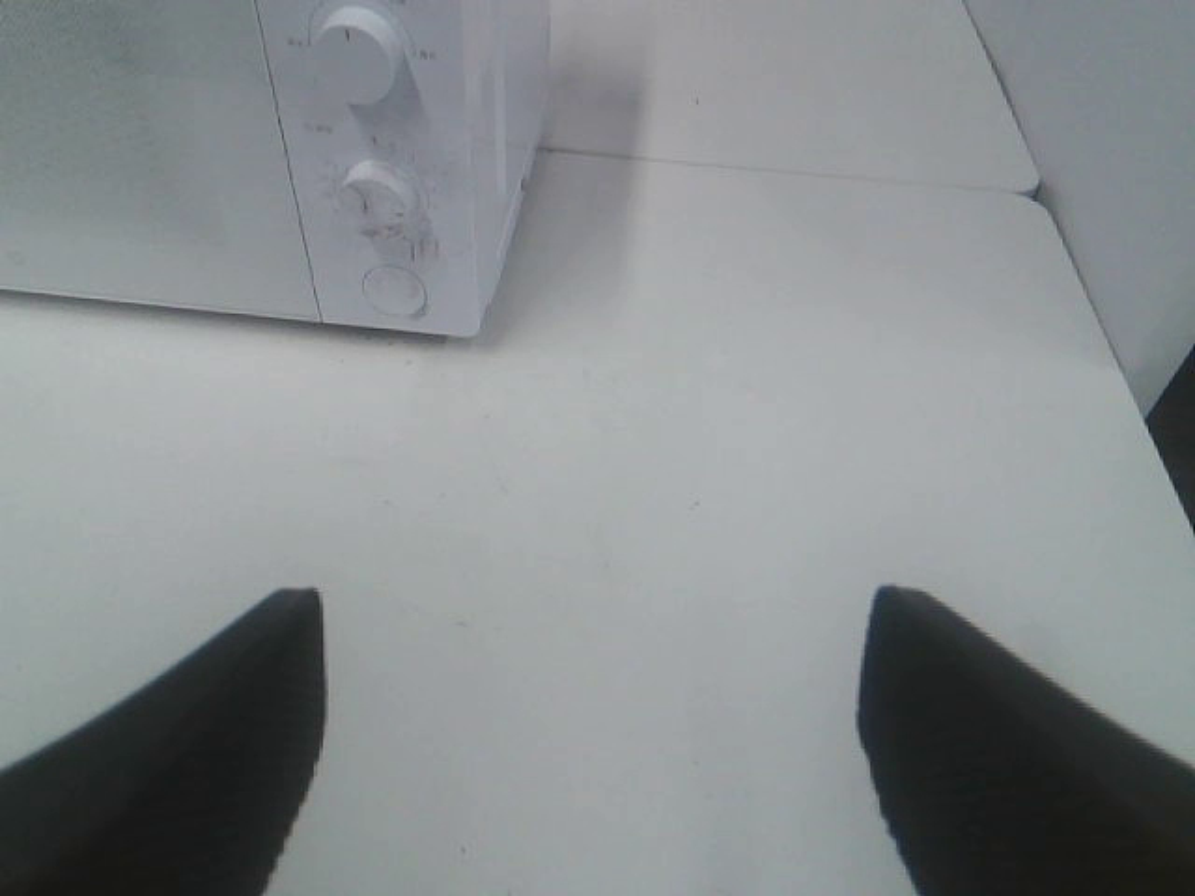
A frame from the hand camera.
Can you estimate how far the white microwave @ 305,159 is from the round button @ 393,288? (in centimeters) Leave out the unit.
8.4
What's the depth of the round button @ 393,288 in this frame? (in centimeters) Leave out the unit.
52.1
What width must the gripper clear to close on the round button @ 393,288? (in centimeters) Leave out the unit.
3.6
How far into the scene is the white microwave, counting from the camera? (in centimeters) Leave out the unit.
46.7
